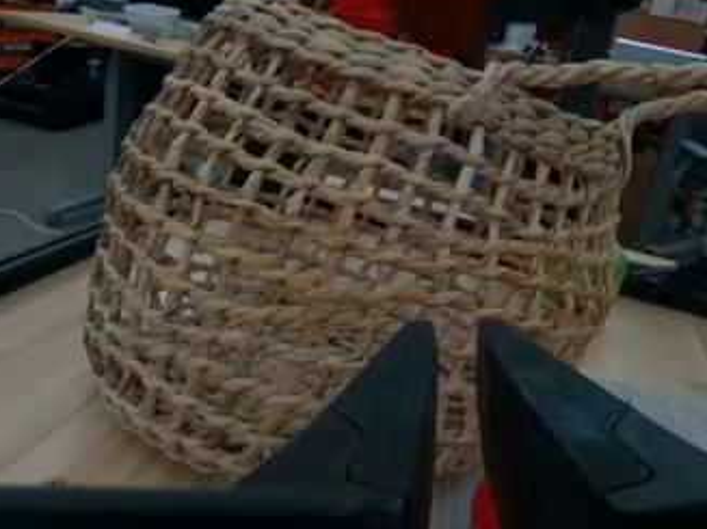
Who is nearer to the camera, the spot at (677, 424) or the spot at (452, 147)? The spot at (452, 147)
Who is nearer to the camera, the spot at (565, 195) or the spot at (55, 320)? The spot at (565, 195)
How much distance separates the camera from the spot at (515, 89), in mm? About 261 millimeters
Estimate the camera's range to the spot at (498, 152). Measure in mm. About 261 millimeters
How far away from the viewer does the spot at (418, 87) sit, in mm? About 252 millimeters
